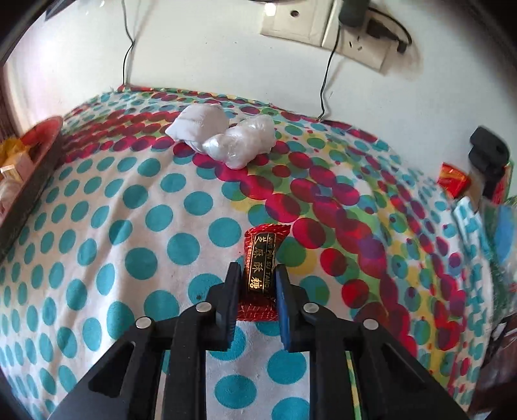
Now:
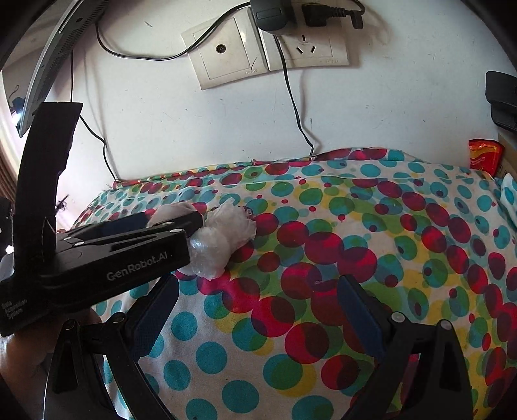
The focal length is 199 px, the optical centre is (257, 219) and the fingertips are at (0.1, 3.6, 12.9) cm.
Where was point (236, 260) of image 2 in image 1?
[254, 163]
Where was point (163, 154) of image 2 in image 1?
[189, 72]
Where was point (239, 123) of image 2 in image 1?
[274, 71]
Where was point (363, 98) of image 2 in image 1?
[377, 97]
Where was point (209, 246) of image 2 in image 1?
[248, 139]
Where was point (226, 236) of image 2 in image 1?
[260, 138]
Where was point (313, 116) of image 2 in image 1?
[334, 91]
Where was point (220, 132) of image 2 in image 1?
[254, 71]
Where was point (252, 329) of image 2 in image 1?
[266, 213]
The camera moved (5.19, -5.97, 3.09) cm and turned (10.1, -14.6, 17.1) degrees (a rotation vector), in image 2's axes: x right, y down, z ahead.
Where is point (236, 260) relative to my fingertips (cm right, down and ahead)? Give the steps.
In image 1: (254, 163)
Lens distortion: small
With the camera's turn undone = (254, 163) rotated by (-10.1, 14.6, -17.1) degrees = (293, 194)
Disparity in y = 194 - 260 = -66 px
Pixels from centre = 194 - 219 = -25 px
Depth = (focal length * move down - pixels from centre * move ahead) / disparity = (199 * (-5.97) - (-25) * 3.09) / (-66) = (-1188.03 - (-77.25)) / (-66) = -1110.78 / (-66) = 16.8 cm
Right of the camera = (x - centre x) * depth / focal length = (236 - 257) * 16.8 / 199 = -1.8 cm
Down from the camera = (y - centre y) * depth / focal length = (260 - 219) * 16.8 / 199 = 3.5 cm
From the fingertips = (right, down, depth) - fingertips = (-1.8, 3.5, 16.8) - (0.1, 3.6, 12.9) = (-1.9, -0.1, 3.9) cm
Is that point where the fingertips would close? no
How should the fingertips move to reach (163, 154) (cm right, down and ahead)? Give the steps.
In image 1: (189, 72)
Lens distortion: too large to triangulate
Depth: about 29.0 cm
Right of the camera: about -15.5 cm
Down from the camera: about -10.6 cm
From the fingertips = (right, down, depth) - fingertips = (-15.5, -10.6, 29.0) - (0.1, 3.6, 12.9) = (-15.6, -14.2, 16.1) cm
Is that point where the fingertips would close? no
